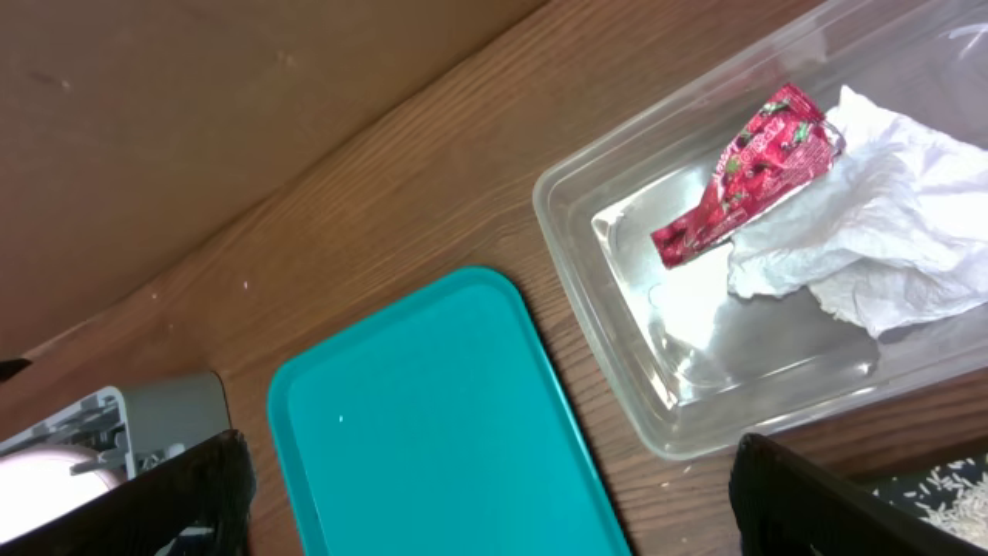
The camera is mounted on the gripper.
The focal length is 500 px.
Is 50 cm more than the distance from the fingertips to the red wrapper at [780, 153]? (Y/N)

Y.

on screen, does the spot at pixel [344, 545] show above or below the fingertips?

Below.

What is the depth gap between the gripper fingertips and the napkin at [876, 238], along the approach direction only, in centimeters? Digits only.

18.4

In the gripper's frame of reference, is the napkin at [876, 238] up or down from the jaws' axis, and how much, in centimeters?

2.3 down

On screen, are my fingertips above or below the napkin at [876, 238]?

Below.

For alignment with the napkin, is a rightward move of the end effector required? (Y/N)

Y.

